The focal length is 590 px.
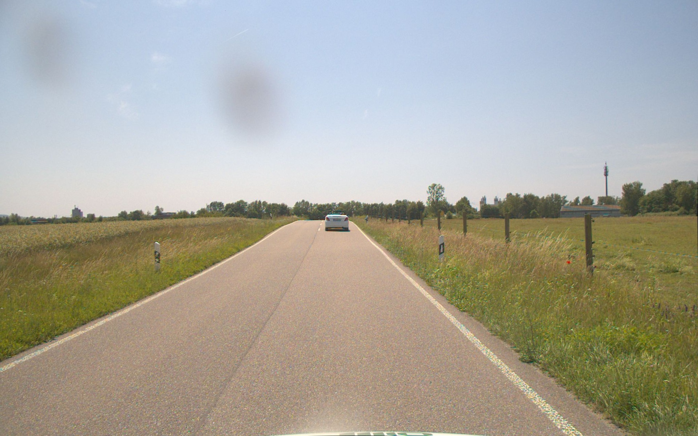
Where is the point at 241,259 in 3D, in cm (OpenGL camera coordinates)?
(-397, -151, -2059)

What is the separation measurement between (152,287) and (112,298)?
153cm

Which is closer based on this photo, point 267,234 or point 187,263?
point 187,263

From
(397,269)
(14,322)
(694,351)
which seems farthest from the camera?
(397,269)

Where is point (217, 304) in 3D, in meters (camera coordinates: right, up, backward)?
(-2.37, -1.49, -10.16)

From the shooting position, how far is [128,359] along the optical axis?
654 centimetres

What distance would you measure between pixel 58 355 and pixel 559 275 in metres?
8.46

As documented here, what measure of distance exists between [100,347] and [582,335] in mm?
5647

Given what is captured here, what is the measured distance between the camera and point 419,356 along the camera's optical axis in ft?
20.7

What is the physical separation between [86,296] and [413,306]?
221 inches

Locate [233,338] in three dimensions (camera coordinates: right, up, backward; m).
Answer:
(-1.50, -1.46, -7.29)

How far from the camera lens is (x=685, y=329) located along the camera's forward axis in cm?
664

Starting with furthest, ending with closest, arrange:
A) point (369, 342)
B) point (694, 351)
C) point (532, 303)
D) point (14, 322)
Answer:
1. point (532, 303)
2. point (14, 322)
3. point (369, 342)
4. point (694, 351)

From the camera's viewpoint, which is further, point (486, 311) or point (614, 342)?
point (486, 311)

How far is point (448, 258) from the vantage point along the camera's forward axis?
15.1m

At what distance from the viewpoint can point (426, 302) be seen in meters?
10.3

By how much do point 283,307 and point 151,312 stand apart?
2.24m

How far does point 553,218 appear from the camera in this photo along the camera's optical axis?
4816 cm

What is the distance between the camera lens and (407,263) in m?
17.5

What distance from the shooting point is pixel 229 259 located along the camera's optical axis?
20439mm

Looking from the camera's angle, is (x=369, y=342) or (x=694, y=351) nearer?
(x=694, y=351)

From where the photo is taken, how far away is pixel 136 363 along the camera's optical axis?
623cm

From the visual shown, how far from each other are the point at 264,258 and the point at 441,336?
13.0 m
